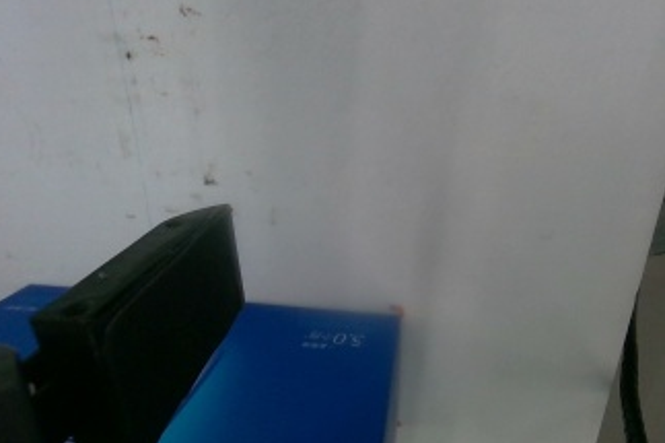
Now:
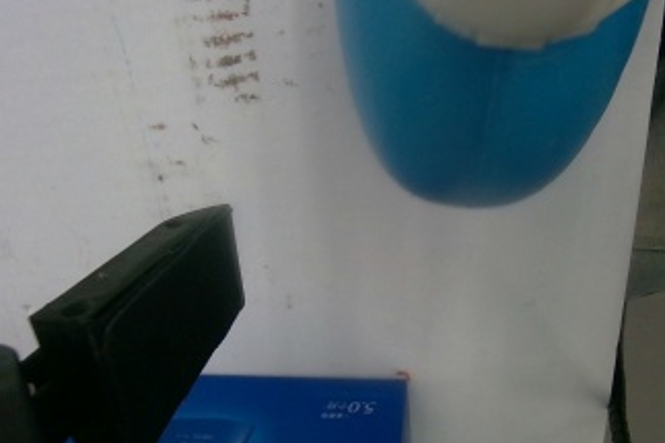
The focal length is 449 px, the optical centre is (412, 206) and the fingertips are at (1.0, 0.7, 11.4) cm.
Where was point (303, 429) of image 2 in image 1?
[281, 359]
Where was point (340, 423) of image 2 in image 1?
[324, 355]
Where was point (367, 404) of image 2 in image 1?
[355, 337]
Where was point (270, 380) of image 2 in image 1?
[247, 305]
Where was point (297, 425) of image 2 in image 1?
[274, 353]
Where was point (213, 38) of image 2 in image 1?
out of view
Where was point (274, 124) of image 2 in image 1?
out of view
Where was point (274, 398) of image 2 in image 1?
[251, 324]
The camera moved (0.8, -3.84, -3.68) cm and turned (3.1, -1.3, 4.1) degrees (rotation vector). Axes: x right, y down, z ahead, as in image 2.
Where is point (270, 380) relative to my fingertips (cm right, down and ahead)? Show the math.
Match in image 1: (247, 305)
Lens distortion: small
With the camera's turn undone = (247, 305) rotated by (-3.1, 1.3, -4.1) degrees = (265, 341)
Disparity in y = 341 − 380 = -39 px
Pixels from centre = 341 − 206 = 135 px
Depth = (focal length × move down − pixels from centre × move ahead) ÷ disparity = (449 × (-3.84) − 135 × (-3.68)) ÷ (-39) = (-1724.16 − (-496.8)) ÷ (-39) = -1227.36 ÷ (-39) = 31.5 cm
Right of the camera = (x − centre x) × depth ÷ focal length = (270 − 412) × 31.5 ÷ 449 = -10.0 cm
Down from the camera = (y − centre y) × depth ÷ focal length = (380 − 206) × 31.5 ÷ 449 = 12.2 cm
From the fingertips = (right, down, depth) − fingertips = (-10.0, 12.2, 31.5) − (1.0, 0.7, 11.4) = (-11.0, 11.5, 20.1) cm
Would the fingertips close on that exact spot? no
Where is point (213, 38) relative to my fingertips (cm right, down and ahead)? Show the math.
Match in image 1: out of view, so can't triangulate
Depth by eye ≈ 25.0 cm
Right of the camera ≈ -11.2 cm
Down from the camera ≈ -9.5 cm
From the fingertips = (right, down, depth) − fingertips = (-11.2, -9.5, 25.0) − (1.0, 0.7, 11.4) = (-12.2, -10.2, 13.6) cm
Would the fingertips close on that exact spot? no
